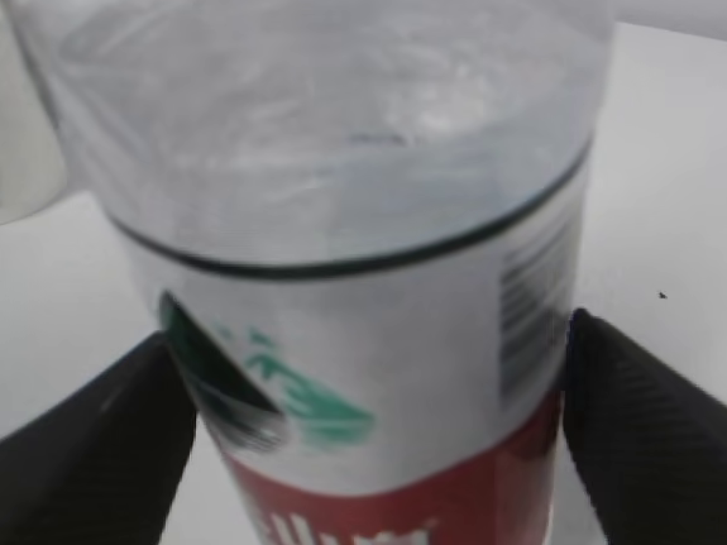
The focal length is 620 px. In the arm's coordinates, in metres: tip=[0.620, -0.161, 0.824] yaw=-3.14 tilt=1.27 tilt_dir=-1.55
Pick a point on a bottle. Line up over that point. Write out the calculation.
Bottle: pixel (329, 140)
Spot straight below the gripper: (386, 511)
Error right in the picture ≈ -0.026 m
Error up in the picture ≈ 0.196 m
Picture right, in the arm's axes = (cos(yaw), sin(yaw)) = (cos(-3.14), sin(-3.14)) = (-1.000, -0.002)
Picture up, in the arm's axes = (-sin(yaw), cos(yaw)) = (0.002, -1.000)
Move = error right × picture right + error up × picture up = -0.026 × (-1.000, -0.002) + 0.196 × (0.002, -1.000) = (0.026, -0.196) m
Goal = tip + move = (0.620, -0.161) + (0.026, -0.196) = (0.646, -0.357) m
Length of the move = √(0.026² + (-0.196)²) = 0.198 m
Lined up already (within 0.02 m)? 0.198 ≥ 0.02, so no
